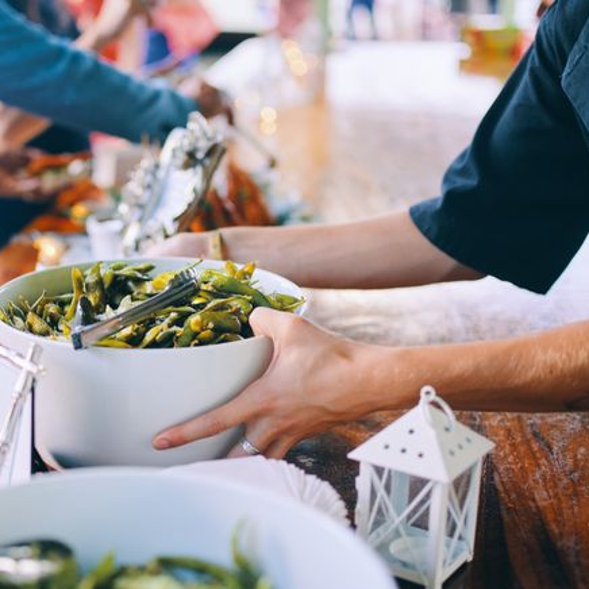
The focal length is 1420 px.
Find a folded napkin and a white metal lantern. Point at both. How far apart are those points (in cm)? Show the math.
Folded napkin: at (274, 481), depth ≈ 117.7 cm
White metal lantern: at (422, 492), depth ≈ 113.1 cm
Difference across the image ≈ 11.3 cm
Depth difference = 117.7 - 113.1 = 4.6 cm
Total distance = √(difference across the image² + depth difference²) = √(11.3² + 4.6²) = 12.2 cm
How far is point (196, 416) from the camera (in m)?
1.263
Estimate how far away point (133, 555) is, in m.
1.030
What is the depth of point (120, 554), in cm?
103.1
